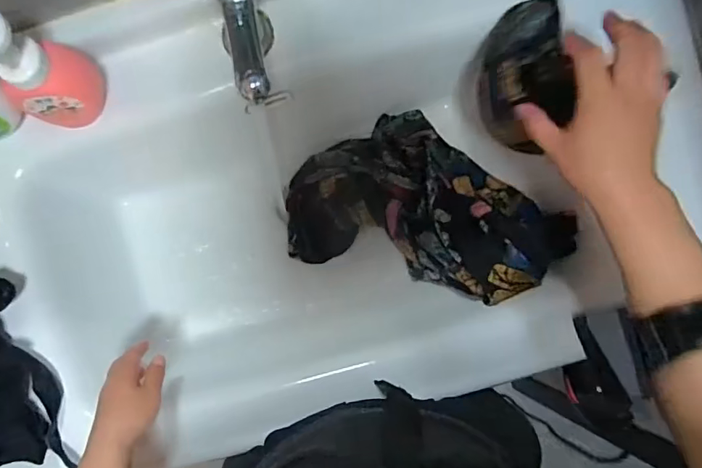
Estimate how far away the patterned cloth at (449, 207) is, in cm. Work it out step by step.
Edges: (289, 181), (576, 247)
Physical size ≈ 36.7 cm
Apparent size = √((576 − 289)² + (247 − 181)²) = 294 px
Focal length ≈ 480 px
Distance from the camera = focal length × physical size ÷ apparent size = 480 × 36.7 ÷ 294 = 59.9 cm
